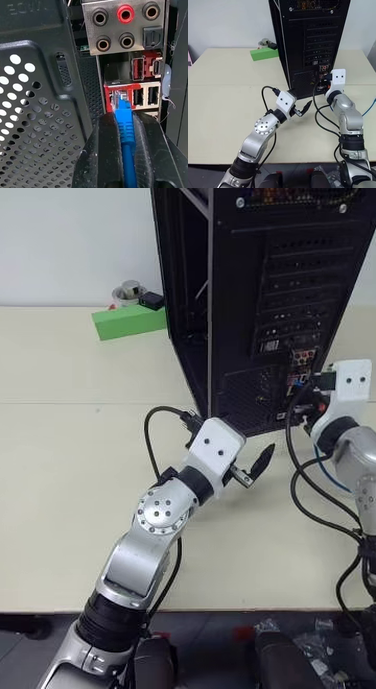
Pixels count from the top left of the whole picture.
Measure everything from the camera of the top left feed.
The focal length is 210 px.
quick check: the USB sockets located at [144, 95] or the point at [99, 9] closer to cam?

It looks like the point at [99, 9] is nearer.

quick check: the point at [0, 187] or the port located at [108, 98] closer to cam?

It looks like the port located at [108, 98] is nearer.

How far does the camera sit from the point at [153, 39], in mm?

100 mm, roughly.

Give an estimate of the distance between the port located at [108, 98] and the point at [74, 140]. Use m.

0.038 m or so.

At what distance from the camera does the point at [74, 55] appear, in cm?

10.4 cm or so.

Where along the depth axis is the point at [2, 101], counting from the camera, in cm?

Estimated at 11.8 cm.

